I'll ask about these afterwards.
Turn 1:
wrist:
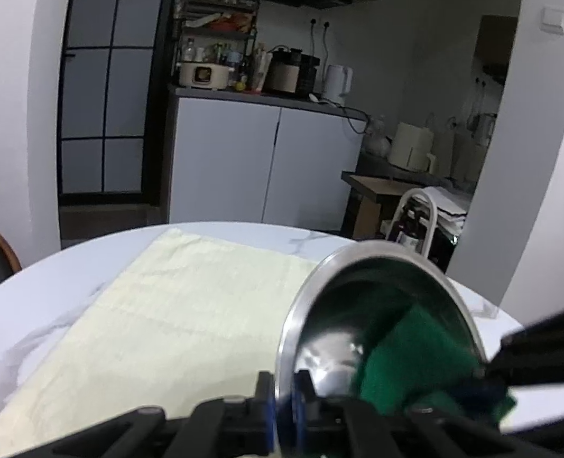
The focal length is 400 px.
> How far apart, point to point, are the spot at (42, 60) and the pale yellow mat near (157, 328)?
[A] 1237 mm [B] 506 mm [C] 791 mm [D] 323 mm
[B]
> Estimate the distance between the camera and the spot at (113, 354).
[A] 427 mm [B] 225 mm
[B]
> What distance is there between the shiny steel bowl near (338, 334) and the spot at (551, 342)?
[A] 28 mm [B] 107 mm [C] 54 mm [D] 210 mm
[B]
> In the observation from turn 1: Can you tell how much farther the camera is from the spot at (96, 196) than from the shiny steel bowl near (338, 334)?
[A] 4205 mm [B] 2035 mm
[B]
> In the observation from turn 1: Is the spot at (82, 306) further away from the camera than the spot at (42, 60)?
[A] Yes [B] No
[B]
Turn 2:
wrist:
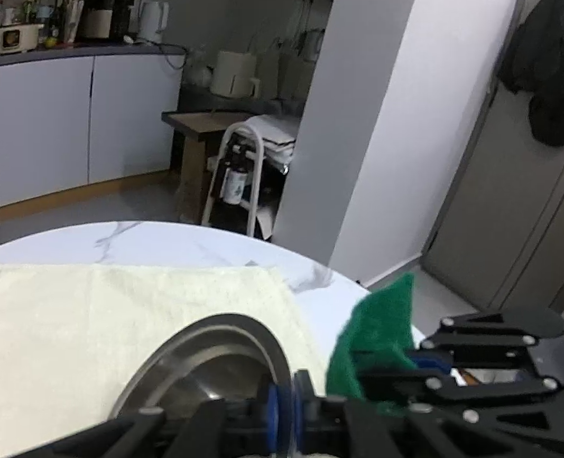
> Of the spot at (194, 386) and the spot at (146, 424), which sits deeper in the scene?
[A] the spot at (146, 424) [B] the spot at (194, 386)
[B]
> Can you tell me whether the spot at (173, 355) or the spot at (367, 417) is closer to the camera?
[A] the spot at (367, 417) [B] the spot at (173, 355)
[A]
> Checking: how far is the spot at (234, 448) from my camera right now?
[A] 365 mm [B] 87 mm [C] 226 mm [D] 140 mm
[B]
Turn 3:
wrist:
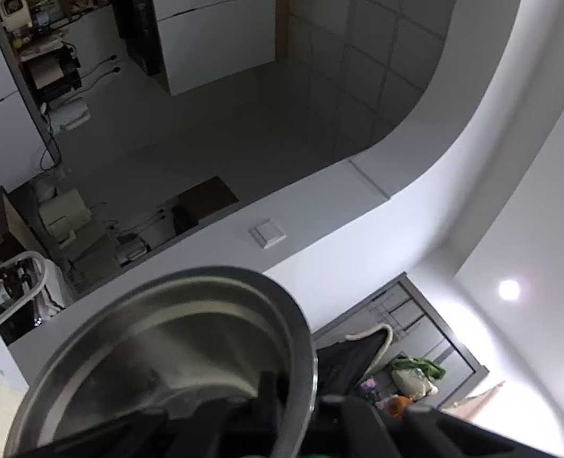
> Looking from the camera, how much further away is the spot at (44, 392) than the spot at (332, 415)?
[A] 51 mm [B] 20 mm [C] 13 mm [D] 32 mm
[A]
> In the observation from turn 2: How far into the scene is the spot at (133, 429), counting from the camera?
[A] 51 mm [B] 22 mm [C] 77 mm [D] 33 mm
[C]
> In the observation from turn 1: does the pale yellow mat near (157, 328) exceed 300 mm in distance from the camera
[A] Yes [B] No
[B]
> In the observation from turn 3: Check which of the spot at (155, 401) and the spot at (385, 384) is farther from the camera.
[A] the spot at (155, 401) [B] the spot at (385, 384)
[B]
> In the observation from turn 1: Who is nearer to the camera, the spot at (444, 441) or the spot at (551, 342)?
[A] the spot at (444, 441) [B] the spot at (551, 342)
[A]
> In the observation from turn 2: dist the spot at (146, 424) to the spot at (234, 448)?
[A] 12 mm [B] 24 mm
[B]
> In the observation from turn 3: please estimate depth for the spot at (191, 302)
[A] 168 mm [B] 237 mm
[A]
